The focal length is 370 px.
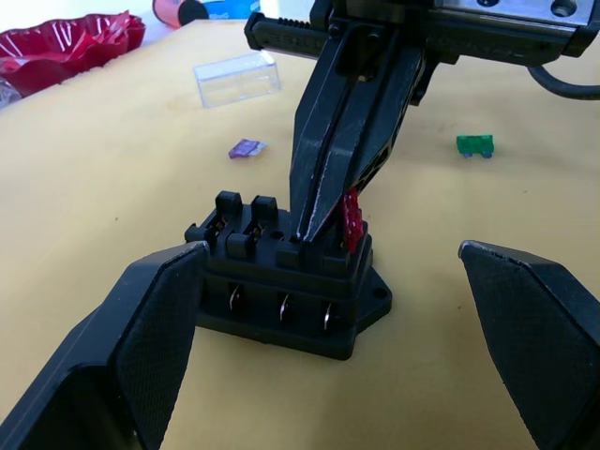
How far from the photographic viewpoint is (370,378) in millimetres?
117

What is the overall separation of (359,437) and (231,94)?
0.909ft

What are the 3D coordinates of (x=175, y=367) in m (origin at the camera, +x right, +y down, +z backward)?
(-0.026, 0.032, -0.077)

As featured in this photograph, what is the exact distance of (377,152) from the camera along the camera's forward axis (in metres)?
0.111

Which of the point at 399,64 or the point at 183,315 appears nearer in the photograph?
the point at 183,315

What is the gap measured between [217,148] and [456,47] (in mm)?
165

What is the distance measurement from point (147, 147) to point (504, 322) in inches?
9.73

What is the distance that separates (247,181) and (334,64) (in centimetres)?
10.3

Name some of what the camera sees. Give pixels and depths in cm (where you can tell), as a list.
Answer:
- green fuse [474,145]: 20.6 cm
- purplish fuse [245,147]: 23.9 cm
- clear cover [237,80]
- red fuse [352,220]: 11.6 cm
- fuse box [286,279]: 12.2 cm

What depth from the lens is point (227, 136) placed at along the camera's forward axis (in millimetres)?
260

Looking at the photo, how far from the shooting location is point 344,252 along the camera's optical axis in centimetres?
11.6

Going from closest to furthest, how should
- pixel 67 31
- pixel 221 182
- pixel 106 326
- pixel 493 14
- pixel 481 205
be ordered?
pixel 106 326 < pixel 493 14 < pixel 481 205 < pixel 221 182 < pixel 67 31

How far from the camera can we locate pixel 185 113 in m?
0.299

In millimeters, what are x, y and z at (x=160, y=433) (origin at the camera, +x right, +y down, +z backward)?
(-26, 42, -70)

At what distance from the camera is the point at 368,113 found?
0.113 meters

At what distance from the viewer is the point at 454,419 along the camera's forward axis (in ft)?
0.330

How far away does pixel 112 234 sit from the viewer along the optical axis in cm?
19.0

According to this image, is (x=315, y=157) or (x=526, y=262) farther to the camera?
(x=315, y=157)
